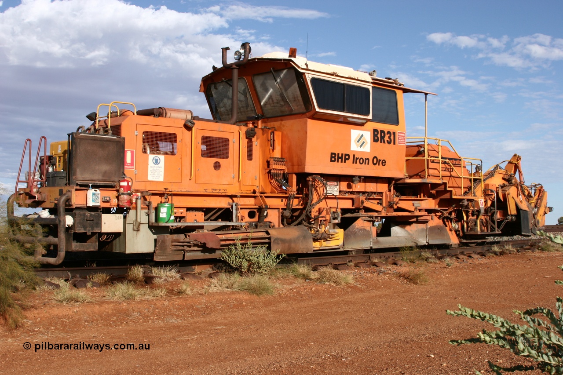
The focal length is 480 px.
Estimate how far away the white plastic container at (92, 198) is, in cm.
798.0
